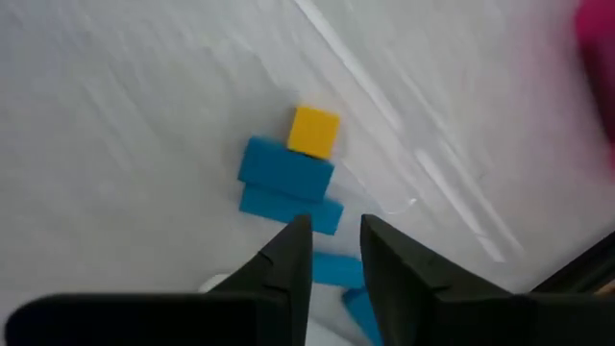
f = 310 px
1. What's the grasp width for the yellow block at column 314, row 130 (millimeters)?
30 mm or so.
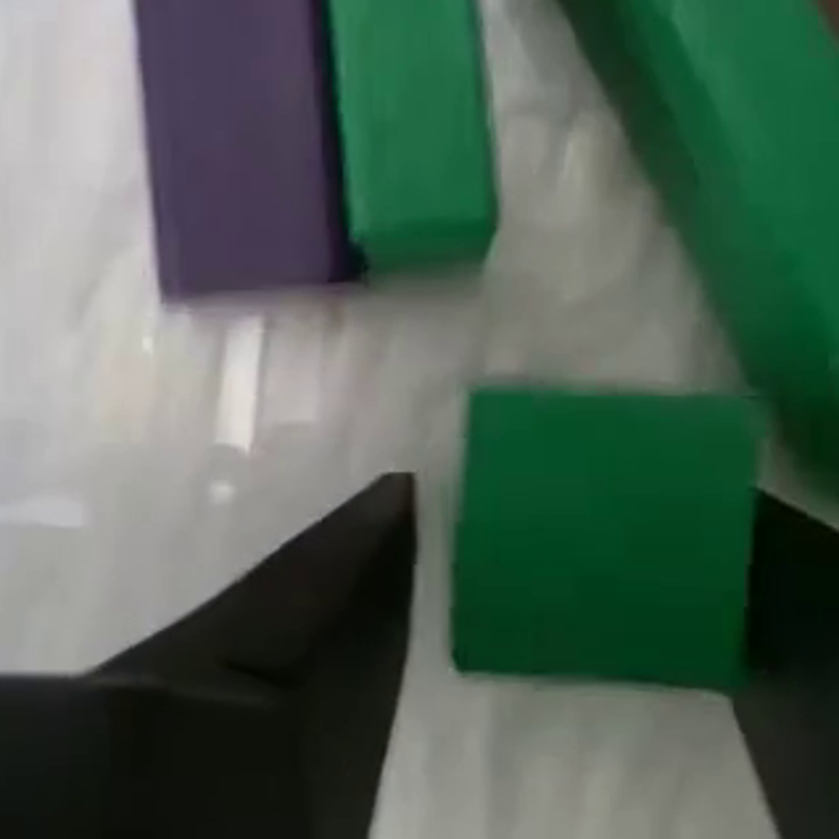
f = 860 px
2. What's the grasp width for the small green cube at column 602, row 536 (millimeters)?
26 mm or so.
